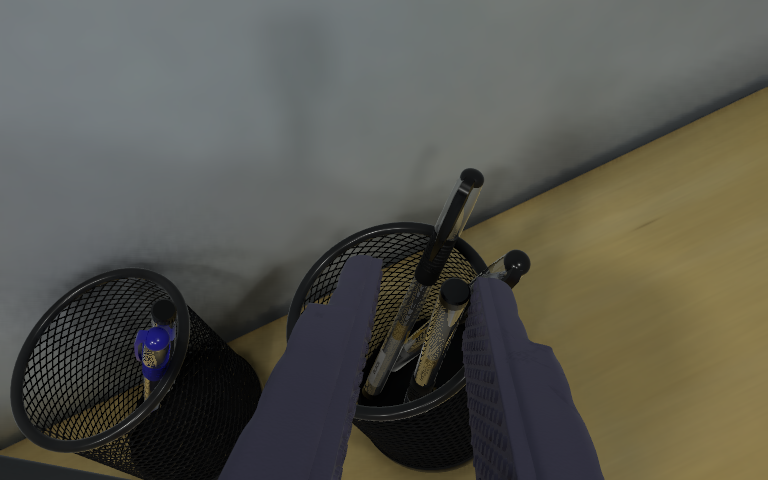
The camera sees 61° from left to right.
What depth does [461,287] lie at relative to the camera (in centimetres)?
20.3

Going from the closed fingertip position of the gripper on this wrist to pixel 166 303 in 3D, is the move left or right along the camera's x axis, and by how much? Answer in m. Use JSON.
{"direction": "left", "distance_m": 0.097}

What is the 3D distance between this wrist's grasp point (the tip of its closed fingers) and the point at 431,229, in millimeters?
79

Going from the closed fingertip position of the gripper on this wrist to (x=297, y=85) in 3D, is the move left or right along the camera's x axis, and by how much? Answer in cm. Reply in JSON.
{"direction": "left", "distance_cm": 5.0}

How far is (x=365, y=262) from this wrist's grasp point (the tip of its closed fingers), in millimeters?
25

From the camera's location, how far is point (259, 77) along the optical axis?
0.276 m

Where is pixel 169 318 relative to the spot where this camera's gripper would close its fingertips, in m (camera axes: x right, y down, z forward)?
(-0.095, 0.011, 0.044)

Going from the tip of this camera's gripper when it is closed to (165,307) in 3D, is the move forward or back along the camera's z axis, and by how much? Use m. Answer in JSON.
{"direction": "forward", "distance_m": 0.045}

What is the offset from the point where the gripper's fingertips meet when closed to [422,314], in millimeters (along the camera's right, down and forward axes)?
(9, 21, 147)

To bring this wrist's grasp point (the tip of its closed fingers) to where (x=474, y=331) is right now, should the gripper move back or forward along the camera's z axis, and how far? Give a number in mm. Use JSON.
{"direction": "back", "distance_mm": 26}

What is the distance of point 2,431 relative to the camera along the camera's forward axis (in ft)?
1.309

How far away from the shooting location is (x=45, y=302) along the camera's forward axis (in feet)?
1.085

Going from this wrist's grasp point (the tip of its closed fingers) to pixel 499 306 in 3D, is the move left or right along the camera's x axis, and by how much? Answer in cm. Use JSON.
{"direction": "right", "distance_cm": 1.9}

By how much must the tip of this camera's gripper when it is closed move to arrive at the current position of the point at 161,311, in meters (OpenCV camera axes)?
(-0.098, 0.008, 0.044)

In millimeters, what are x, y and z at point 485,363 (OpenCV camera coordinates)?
(24, 30, 156)

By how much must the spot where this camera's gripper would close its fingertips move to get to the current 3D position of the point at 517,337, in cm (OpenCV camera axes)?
(2.0, 0.4, -4.7)

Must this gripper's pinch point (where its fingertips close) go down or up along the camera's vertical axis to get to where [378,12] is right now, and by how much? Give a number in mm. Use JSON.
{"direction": "up", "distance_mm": 115}
